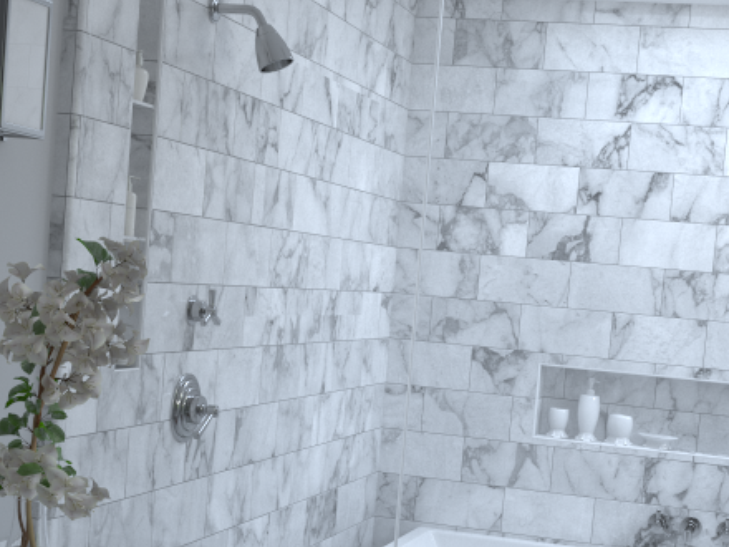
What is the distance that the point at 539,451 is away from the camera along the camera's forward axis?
6.71 m

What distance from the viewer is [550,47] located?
25.5 feet

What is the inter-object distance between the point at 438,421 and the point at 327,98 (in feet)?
5.42

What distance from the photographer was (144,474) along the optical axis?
224 inches

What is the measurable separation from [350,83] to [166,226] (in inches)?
61.7

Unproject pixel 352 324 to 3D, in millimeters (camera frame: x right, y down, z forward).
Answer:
(-58, 240, 6934)

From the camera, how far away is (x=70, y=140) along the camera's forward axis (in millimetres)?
2958

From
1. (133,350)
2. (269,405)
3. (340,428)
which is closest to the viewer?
(133,350)

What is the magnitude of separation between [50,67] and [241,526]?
3321 mm

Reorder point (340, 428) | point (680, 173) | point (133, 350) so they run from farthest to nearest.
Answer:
point (680, 173)
point (340, 428)
point (133, 350)

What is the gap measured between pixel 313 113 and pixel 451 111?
95 cm

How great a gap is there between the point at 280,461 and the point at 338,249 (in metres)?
1.20

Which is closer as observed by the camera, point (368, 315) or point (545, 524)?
point (545, 524)

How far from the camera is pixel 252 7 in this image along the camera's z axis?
682 cm

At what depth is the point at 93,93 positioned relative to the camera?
642 cm

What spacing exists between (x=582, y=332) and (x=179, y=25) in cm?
232

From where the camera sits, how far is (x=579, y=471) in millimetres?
6614

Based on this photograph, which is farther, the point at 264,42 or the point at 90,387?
the point at 264,42

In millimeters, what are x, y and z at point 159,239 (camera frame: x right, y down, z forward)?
(-852, -137, 6202)

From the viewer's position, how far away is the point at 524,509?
6.62 m

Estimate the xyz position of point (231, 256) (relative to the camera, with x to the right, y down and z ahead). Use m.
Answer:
(-0.57, -0.07, 6.38)

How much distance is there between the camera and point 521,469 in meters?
6.70
